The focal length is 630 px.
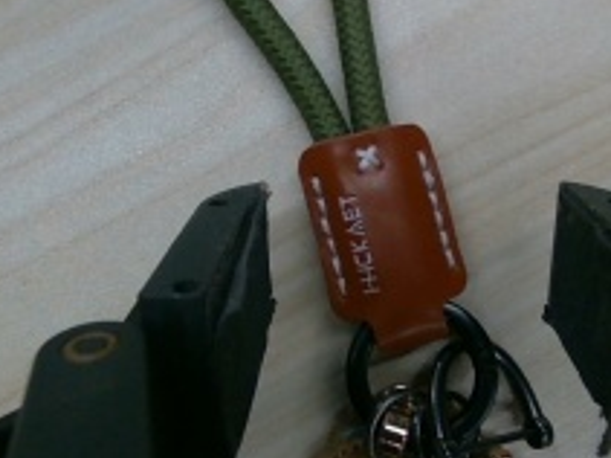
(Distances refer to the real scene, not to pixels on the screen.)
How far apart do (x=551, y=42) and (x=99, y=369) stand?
0.331 ft

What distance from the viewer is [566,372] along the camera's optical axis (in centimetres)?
12.1

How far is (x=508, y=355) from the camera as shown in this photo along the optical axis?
11.9cm

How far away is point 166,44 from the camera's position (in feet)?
0.40

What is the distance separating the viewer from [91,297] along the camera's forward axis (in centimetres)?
12.4

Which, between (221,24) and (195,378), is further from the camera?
(221,24)

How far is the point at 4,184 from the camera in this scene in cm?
12.4

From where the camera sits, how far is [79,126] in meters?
0.12

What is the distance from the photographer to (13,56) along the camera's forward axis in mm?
124

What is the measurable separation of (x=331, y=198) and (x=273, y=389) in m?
0.04

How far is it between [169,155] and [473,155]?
59 millimetres

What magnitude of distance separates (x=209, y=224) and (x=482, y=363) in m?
0.06

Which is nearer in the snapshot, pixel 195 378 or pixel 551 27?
pixel 195 378

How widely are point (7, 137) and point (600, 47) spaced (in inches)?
4.61

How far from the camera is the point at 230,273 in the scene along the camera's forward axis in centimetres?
8.0

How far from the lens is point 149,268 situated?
12.4cm

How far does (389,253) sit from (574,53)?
56 millimetres

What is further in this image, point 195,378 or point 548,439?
point 548,439

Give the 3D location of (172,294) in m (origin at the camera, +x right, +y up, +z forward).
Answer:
(-0.014, -0.007, 0.070)

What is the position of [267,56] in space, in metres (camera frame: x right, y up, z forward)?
(-0.007, 0.032, 0.117)

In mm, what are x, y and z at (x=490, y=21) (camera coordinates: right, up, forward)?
(37, 41, 119)
